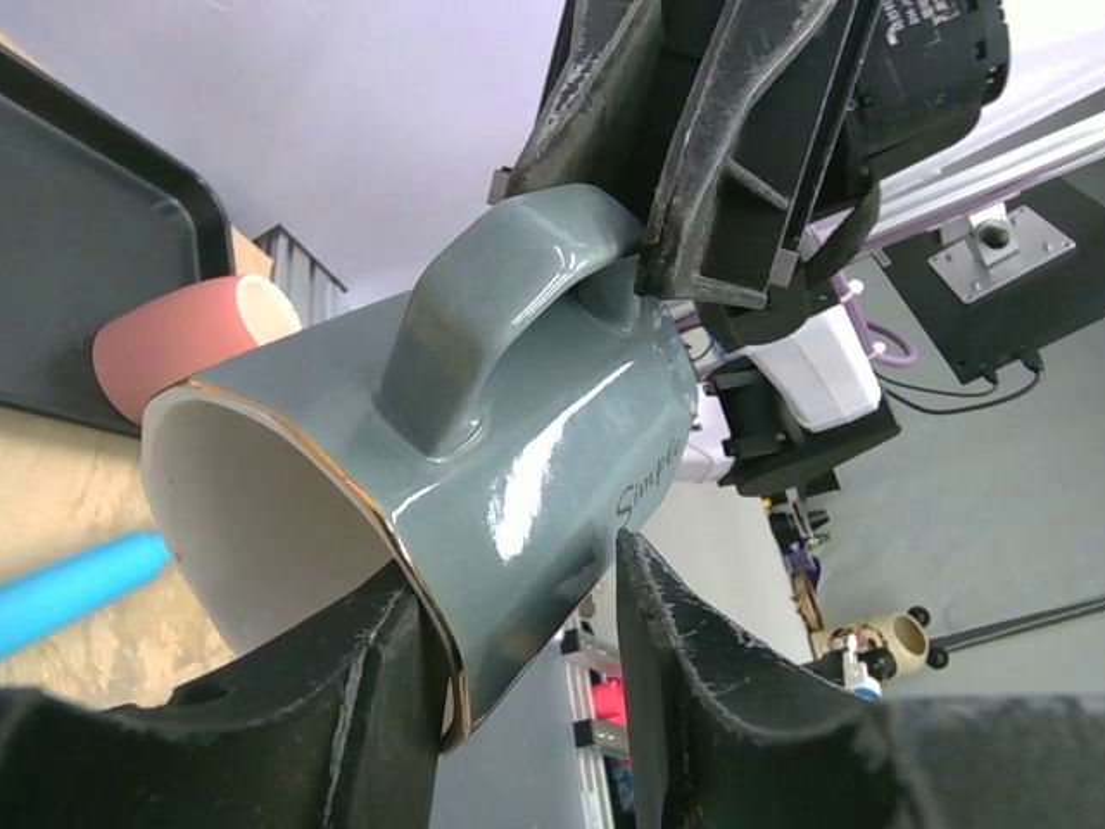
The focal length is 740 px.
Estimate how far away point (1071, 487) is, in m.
2.489
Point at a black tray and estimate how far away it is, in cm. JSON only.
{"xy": [23, 220], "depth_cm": 44.1}
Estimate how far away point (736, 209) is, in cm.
16.4
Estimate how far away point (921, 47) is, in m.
0.258
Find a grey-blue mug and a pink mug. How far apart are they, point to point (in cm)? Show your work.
Grey-blue mug: at (444, 439), depth: about 11.0 cm
Pink mug: at (227, 315), depth: about 43.7 cm
Offset across the image: about 19.8 cm
Depth offset = 43.7 - 11.0 = 32.7 cm
Distance = sqrt(offset across the image^2 + depth offset^2) = sqrt(19.8^2 + 32.7^2) = 38.2 cm
